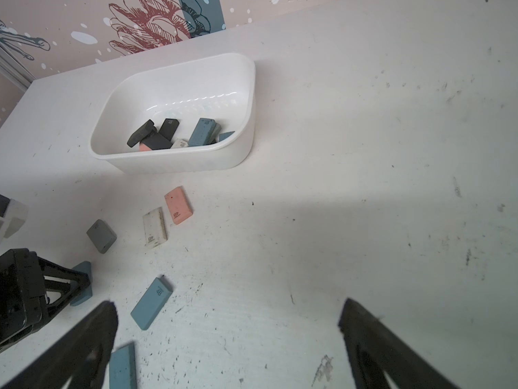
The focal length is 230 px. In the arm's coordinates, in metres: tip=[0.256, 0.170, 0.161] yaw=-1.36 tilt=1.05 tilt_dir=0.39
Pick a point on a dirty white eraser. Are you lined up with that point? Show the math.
Dirty white eraser: pixel (154, 219)
Going straight down, the gripper lands at: (273, 327)
Gap right in the image ≈ -0.145 m
Gap up in the image ≈ 0.114 m
Image right, in the arm's axes = (cos(yaw), sin(yaw)) = (cos(-1.36), sin(-1.36)) = (0.209, -0.978)
Image up, in the arm's axes = (-sin(yaw), cos(yaw)) = (0.978, 0.209)
Move = gap right × image right + gap up × image up = -0.145 × (0.209, -0.978) + 0.114 × (0.978, 0.209) = (0.081, 0.166) m
New position = tip + move = (0.256, 0.170) + (0.081, 0.166) = (0.337, 0.336) m
Length of the move = √(0.081² + 0.166²) = 0.185 m
Lined up (within 0.02 m)? 0.185 ≥ 0.02, so no
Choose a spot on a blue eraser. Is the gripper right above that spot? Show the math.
Blue eraser: pixel (154, 299)
Going straight down, the gripper lands at: (273, 327)
Gap right in the image ≈ -0.128 m
Gap up in the image ≈ 0.023 m
Image right, in the arm's axes = (cos(yaw), sin(yaw)) = (cos(-1.36), sin(-1.36)) = (0.209, -0.978)
Image up, in the arm's axes = (-sin(yaw), cos(yaw)) = (0.978, 0.209)
Move = gap right × image right + gap up × image up = -0.128 × (0.209, -0.978) + 0.023 × (0.978, 0.209) = (-0.004, 0.130) m
New position = tip + move = (0.256, 0.170) + (-0.004, 0.130) = (0.252, 0.300) m
Length of the move = √((-0.004)² + 0.130²) = 0.130 m
Lined up (within 0.02 m)? 0.130 ≥ 0.02, so no
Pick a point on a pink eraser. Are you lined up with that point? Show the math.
Pink eraser: pixel (176, 201)
Going straight down, the gripper lands at: (273, 327)
Gap right in the image ≈ -0.114 m
Gap up in the image ≈ 0.135 m
Image right, in the arm's axes = (cos(yaw), sin(yaw)) = (cos(-1.36), sin(-1.36)) = (0.209, -0.978)
Image up, in the arm's axes = (-sin(yaw), cos(yaw)) = (0.978, 0.209)
Move = gap right × image right + gap up × image up = -0.114 × (0.209, -0.978) + 0.135 × (0.978, 0.209) = (0.108, 0.140) m
New position = tip + move = (0.256, 0.170) + (0.108, 0.140) = (0.364, 0.310) m
Length of the move = √(0.108² + 0.140²) = 0.177 m
Lined up (within 0.02 m)? 0.177 ≥ 0.02, so no
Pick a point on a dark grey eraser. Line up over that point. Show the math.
Dark grey eraser: pixel (101, 233)
Going straight down, the gripper lands at: (273, 327)
Gap right in the image ≈ -0.228 m
Gap up in the image ≈ 0.103 m
Image right, in the arm's axes = (cos(yaw), sin(yaw)) = (cos(-1.36), sin(-1.36)) = (0.209, -0.978)
Image up, in the arm's axes = (-sin(yaw), cos(yaw)) = (0.978, 0.209)
Move = gap right × image right + gap up × image up = -0.228 × (0.209, -0.978) + 0.103 × (0.978, 0.209) = (0.053, 0.245) m
New position = tip + move = (0.256, 0.170) + (0.053, 0.245) = (0.309, 0.415) m
Length of the move = √(0.053² + 0.245²) = 0.251 m
Lined up already (within 0.02 m)? 0.251 ≥ 0.02, so no
